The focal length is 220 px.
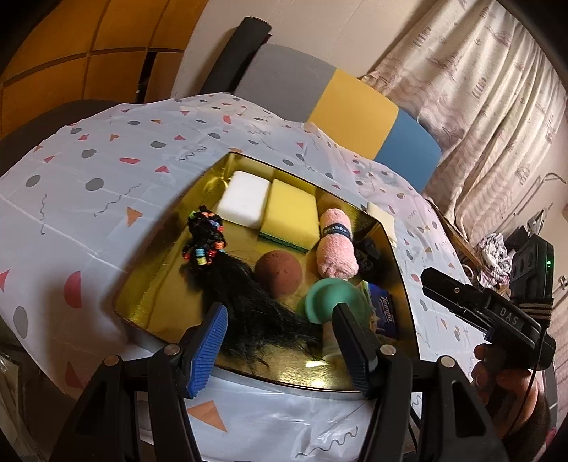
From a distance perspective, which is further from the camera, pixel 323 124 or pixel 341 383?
pixel 323 124

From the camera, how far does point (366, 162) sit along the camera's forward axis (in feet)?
2.843

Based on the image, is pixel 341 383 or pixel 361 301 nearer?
pixel 341 383

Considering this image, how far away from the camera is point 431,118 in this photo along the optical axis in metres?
0.848

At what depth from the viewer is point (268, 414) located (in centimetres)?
14.2

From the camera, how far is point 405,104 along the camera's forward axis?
86.2 centimetres

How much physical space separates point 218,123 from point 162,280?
460mm

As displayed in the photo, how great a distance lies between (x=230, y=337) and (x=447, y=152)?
4.813 ft

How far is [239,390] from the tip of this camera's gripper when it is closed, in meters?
0.087

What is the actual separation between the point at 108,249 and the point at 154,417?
0.642 ft

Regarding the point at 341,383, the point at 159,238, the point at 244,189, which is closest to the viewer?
the point at 159,238

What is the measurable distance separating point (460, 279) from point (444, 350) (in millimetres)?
418

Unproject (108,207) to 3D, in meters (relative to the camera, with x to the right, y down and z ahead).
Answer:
(-0.205, -0.049, 0.200)

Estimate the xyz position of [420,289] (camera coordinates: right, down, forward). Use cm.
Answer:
(29.7, 8.6, 38.6)

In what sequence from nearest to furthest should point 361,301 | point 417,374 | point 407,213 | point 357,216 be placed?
point 417,374
point 361,301
point 357,216
point 407,213

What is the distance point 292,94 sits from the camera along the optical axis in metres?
0.821

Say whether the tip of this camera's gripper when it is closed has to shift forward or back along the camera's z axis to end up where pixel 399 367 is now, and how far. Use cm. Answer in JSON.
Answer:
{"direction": "back", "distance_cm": 6.9}

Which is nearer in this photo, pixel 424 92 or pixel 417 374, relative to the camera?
pixel 417 374

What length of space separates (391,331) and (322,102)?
987mm

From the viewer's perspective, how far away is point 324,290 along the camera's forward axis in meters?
0.219

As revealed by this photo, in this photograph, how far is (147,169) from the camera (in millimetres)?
269

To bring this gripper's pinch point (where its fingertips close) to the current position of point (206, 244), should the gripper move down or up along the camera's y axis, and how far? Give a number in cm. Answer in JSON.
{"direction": "up", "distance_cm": 3.8}

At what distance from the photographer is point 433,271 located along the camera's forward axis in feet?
0.527

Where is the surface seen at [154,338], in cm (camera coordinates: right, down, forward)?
(-7.1, 5.1, 10.3)

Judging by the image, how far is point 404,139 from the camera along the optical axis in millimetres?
888

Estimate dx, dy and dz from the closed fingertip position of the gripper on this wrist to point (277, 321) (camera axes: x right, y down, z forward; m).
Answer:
(-0.001, 0.026, 0.045)

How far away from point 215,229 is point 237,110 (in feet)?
1.987
